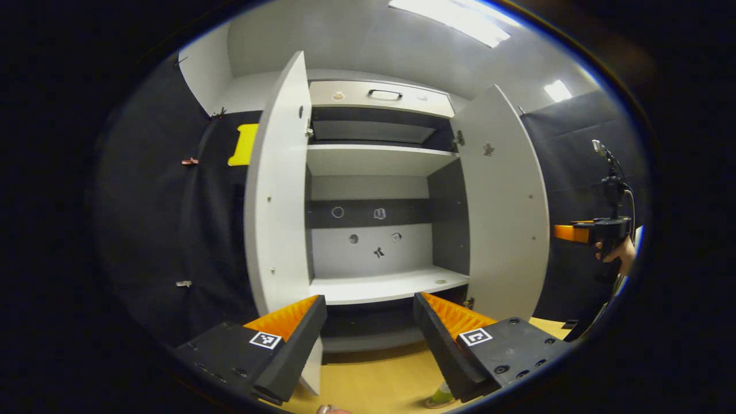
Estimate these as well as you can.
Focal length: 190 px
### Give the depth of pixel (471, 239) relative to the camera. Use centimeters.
The camera sees pixel (471, 239) at a depth of 49.0 cm.

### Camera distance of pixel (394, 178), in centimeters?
In camera coordinates, pixel (394, 178) has a depth of 77.4 cm.

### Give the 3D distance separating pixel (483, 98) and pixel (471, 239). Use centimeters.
The segment joining pixel (483, 98) and pixel (471, 239) has a length of 49.0 cm.

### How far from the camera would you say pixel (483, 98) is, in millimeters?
Pixel (483, 98) is at a depth of 365 mm.

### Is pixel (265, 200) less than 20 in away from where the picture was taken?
yes

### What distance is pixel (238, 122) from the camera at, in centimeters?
From where the picture was taken, pixel (238, 122) is about 78.6 cm away.

